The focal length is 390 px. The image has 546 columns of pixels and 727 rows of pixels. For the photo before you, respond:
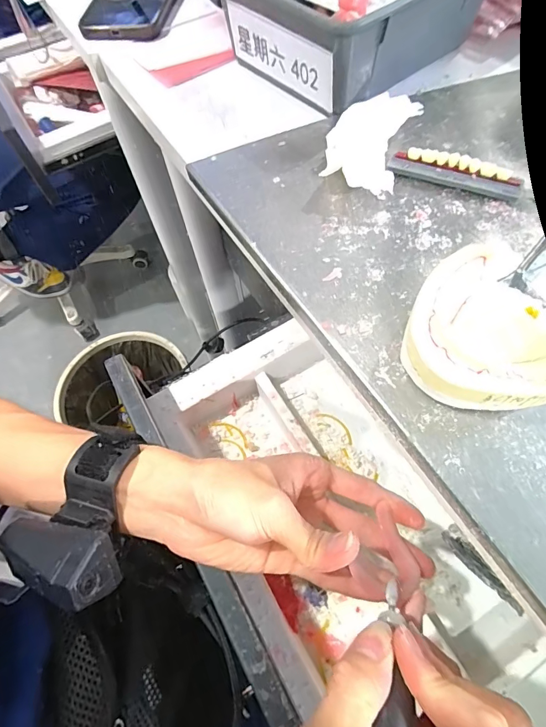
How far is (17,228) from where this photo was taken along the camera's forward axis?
1020mm

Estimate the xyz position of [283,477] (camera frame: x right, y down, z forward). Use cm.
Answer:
(0.6, 6.9, 23.7)

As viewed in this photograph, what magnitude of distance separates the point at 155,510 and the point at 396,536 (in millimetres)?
146

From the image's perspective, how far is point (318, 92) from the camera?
293mm

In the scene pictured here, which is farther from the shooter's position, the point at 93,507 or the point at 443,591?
the point at 443,591

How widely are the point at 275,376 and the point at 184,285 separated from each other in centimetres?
49.4

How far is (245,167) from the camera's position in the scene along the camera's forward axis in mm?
278

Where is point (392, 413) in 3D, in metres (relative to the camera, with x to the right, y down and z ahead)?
(0.058, 0.024, 0.190)

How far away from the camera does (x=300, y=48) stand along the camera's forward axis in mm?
278

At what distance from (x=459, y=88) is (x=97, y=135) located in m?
0.483

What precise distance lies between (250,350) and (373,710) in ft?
0.876

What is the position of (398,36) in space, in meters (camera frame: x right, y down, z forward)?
(0.088, -0.230, 0.274)

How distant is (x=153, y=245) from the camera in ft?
4.554

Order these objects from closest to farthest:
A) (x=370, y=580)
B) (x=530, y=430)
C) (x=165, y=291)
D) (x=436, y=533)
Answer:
(x=530, y=430) → (x=370, y=580) → (x=436, y=533) → (x=165, y=291)

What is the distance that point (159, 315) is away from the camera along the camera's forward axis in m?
1.295

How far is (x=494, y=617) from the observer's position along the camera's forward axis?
11.44 inches

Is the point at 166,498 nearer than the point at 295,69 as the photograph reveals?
Yes

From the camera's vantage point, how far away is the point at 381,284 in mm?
222

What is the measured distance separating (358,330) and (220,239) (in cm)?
31.4

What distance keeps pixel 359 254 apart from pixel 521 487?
0.145 meters

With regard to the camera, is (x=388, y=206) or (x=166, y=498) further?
(x=388, y=206)

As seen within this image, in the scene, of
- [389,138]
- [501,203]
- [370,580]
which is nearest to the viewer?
[370,580]

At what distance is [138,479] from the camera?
0.755 feet
